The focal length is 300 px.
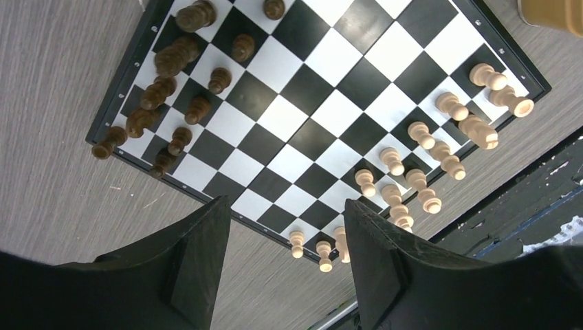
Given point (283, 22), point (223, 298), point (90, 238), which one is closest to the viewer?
point (283, 22)

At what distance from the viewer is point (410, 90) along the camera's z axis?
23.9 cm

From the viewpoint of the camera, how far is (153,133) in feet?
0.843

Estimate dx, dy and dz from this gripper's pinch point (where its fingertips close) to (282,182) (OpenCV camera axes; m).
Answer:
(-0.006, -0.002, 0.139)

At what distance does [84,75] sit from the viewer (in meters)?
0.245

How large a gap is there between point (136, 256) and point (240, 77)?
0.183 m

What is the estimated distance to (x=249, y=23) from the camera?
0.689 ft

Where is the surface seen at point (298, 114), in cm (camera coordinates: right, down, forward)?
(0.5, -4.3, 24.9)

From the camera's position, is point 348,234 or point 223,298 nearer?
point 348,234

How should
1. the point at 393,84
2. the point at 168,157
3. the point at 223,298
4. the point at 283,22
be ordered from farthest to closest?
the point at 223,298 → the point at 168,157 → the point at 393,84 → the point at 283,22

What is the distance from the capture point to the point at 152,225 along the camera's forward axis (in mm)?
339

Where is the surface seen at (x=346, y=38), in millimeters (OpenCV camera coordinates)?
(40, -93, 217)

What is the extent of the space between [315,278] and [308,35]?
30.7cm

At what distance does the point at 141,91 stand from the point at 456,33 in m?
0.245

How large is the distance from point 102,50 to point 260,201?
0.613 ft

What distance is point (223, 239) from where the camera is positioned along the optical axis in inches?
5.17

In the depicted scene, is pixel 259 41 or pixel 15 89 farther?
pixel 15 89

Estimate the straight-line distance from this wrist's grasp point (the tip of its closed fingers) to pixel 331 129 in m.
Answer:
0.124

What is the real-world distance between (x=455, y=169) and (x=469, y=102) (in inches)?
2.31

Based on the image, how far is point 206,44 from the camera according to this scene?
0.218m

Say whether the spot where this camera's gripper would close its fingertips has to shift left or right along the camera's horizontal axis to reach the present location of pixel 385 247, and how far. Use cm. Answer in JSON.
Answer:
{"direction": "right", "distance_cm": 3.0}

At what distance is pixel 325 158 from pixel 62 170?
0.264 m

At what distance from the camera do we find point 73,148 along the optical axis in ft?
0.927

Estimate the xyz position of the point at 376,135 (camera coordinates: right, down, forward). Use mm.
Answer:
(74, -26, 261)

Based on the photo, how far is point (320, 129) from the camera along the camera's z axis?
0.257 m

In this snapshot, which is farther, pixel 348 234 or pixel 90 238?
pixel 90 238

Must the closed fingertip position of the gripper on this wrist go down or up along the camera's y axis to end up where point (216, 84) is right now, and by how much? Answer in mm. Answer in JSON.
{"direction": "up", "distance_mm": 76}
